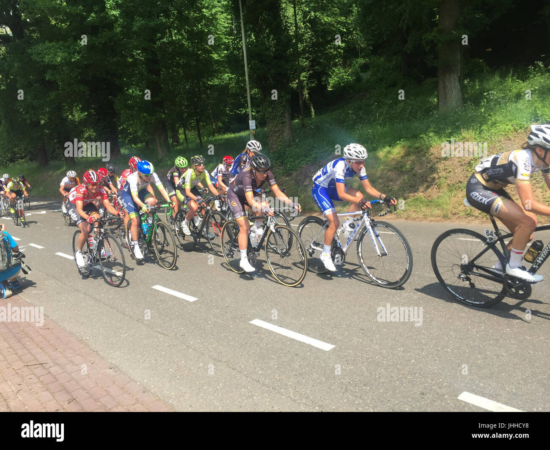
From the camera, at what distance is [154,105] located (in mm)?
25406

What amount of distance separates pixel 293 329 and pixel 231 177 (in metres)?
6.07

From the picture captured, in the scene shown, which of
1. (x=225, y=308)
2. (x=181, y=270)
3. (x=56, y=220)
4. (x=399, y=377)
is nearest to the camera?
(x=399, y=377)

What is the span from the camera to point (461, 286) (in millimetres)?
5461

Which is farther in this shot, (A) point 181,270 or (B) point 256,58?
(B) point 256,58

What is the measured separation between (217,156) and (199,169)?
46.3 feet

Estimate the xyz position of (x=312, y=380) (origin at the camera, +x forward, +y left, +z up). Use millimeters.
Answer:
(3748, -350, -1435)

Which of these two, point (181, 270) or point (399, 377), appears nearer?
point (399, 377)

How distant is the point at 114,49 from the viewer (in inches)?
993

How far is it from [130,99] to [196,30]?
579 centimetres

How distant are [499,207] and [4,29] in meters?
41.8

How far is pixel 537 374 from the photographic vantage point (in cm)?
356

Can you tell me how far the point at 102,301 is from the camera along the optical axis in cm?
643

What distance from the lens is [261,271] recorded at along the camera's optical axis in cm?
739

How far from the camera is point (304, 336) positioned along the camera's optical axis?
4.64 m

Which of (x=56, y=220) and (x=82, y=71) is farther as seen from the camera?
(x=82, y=71)

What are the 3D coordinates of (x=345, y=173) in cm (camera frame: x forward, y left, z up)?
(626, -108, 79)

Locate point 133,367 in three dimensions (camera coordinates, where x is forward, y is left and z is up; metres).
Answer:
(4.23, 1.48, -1.49)

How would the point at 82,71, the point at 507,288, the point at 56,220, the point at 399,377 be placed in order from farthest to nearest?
the point at 82,71, the point at 56,220, the point at 507,288, the point at 399,377

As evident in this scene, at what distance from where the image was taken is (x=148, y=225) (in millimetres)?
8523

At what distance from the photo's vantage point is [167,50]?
77.8ft

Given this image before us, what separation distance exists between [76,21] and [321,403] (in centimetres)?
2819

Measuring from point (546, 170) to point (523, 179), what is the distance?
38 centimetres
